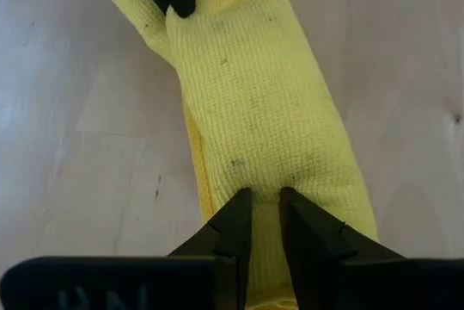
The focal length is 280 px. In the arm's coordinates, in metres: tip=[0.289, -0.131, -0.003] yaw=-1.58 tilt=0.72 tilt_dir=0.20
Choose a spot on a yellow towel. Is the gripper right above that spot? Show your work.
Yellow towel: at (268, 139)
Going straight down, the gripper lands at: (263, 205)
Gap right in the picture ≈ 0.005 m
Gap up in the picture ≈ 0.020 m
Picture right, in the arm's axes = (cos(yaw), sin(yaw)) = (cos(-1.58), sin(-1.58)) = (-0.009, -1.000)
Picture up, in the arm's axes = (-sin(yaw), cos(yaw)) = (1.000, -0.009)
Move = gap right × picture right + gap up × picture up = 0.005 × (-0.009, -1.000) + 0.020 × (1.000, -0.009) = (0.020, -0.005) m
Goal = tip + move = (0.289, -0.131) + (0.020, -0.005) = (0.309, -0.136) m
Distance to move = √(0.020² + (-0.005)²) = 0.021 m
Lined up (within 0.02 m)? 0.021 ≥ 0.02, so no
